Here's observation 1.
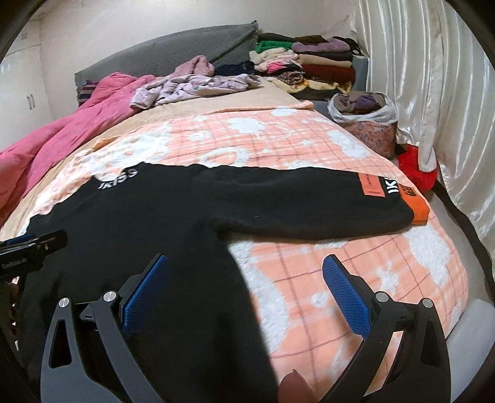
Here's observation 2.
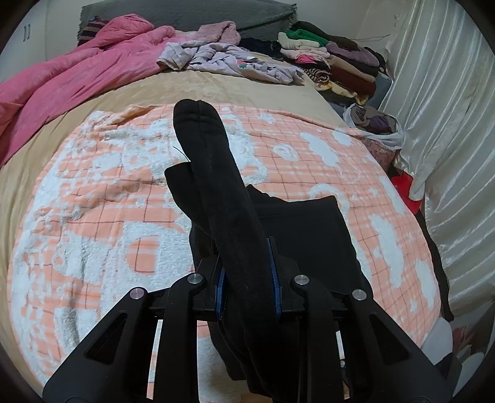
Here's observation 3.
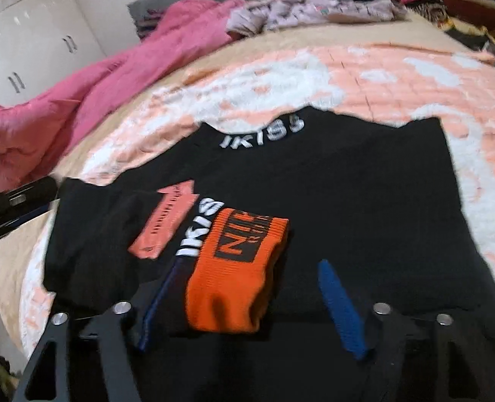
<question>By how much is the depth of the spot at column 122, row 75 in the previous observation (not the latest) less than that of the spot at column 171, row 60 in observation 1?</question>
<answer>90.1 centimetres</answer>
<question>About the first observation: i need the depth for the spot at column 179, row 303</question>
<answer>~15.4 centimetres</answer>
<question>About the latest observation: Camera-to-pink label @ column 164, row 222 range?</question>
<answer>~19.2 centimetres</answer>
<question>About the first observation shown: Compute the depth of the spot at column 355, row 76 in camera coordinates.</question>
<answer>~121.1 centimetres</answer>
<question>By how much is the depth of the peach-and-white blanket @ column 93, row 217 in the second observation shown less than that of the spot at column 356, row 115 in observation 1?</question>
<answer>85.2 centimetres</answer>
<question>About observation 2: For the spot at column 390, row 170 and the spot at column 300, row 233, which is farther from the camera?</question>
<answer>The spot at column 390, row 170</answer>
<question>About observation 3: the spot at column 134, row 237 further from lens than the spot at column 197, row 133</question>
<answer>No</answer>
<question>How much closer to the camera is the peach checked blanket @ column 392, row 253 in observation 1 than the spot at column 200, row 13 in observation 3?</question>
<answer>101.1 centimetres</answer>
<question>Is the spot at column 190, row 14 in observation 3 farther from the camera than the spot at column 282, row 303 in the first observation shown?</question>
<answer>Yes</answer>
